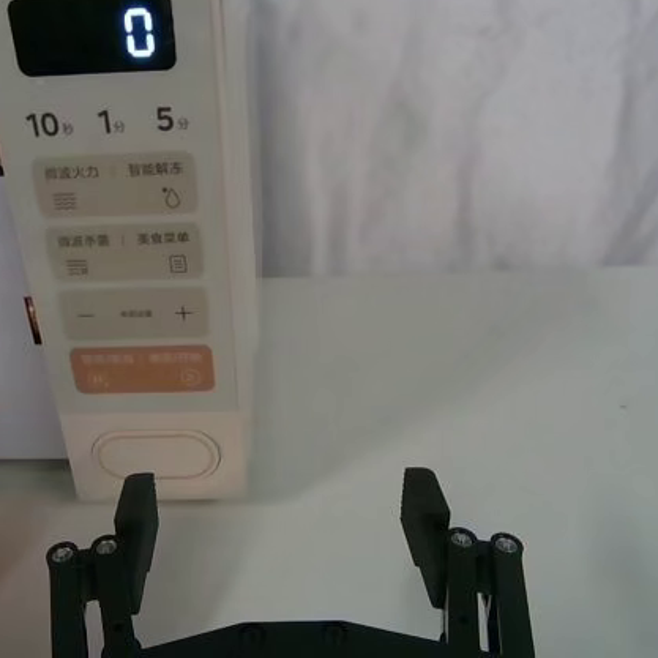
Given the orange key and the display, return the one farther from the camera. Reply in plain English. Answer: That's the orange key.
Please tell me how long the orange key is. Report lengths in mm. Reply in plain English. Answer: close to 59 mm
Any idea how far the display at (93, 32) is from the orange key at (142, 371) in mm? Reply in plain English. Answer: Around 131 mm.
